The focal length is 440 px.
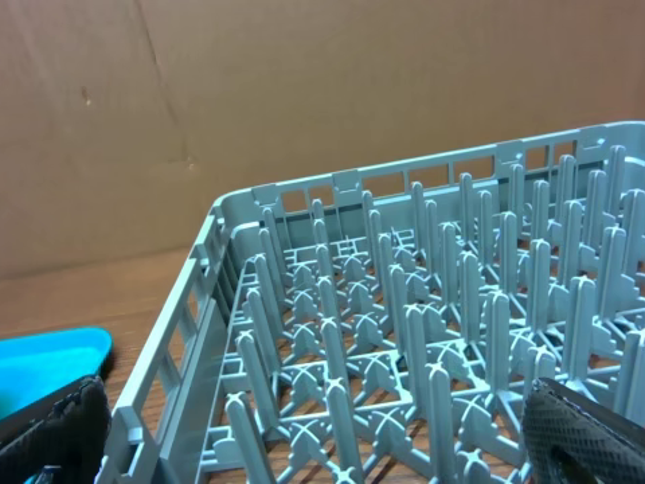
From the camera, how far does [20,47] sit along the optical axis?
512 mm

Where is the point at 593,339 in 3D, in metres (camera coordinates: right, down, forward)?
(0.196, 0.071, 0.318)

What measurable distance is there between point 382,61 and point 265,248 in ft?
0.918

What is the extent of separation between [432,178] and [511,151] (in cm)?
9.1

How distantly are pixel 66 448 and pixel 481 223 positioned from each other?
43.7 cm

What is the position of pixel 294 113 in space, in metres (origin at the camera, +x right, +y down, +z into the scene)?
(-0.036, -0.166, 0.561)

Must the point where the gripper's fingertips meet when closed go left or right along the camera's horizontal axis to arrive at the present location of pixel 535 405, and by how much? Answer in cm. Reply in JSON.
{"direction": "right", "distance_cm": 4.6}

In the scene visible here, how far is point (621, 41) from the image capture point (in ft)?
1.750

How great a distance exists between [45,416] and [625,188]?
1.884ft

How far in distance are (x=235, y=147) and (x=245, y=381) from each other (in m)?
0.337

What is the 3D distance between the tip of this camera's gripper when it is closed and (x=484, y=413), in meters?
0.209

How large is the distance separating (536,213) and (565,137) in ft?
0.343

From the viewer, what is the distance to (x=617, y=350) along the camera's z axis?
315mm

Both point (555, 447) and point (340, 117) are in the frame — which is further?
point (340, 117)

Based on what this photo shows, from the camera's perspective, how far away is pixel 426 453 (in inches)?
10.61

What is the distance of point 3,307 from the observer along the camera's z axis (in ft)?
1.867

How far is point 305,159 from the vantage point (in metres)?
0.588

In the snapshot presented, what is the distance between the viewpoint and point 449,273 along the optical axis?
0.388m

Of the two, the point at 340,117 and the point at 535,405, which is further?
the point at 340,117

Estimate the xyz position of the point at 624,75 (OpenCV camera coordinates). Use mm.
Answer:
(381, -210, 551)

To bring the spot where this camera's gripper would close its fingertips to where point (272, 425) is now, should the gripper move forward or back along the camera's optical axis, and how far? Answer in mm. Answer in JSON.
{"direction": "forward", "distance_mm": 197}

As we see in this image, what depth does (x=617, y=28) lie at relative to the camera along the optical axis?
20.80 inches

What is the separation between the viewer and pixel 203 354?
13.15 inches

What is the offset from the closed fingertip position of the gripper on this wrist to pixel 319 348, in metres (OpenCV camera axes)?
(-0.001, 0.054, 0.267)

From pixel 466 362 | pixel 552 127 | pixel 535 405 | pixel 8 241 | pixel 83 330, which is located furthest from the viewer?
pixel 8 241

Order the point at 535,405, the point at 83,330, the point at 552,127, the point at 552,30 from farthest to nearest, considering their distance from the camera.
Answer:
the point at 552,127, the point at 552,30, the point at 83,330, the point at 535,405

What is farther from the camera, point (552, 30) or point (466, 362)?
point (552, 30)
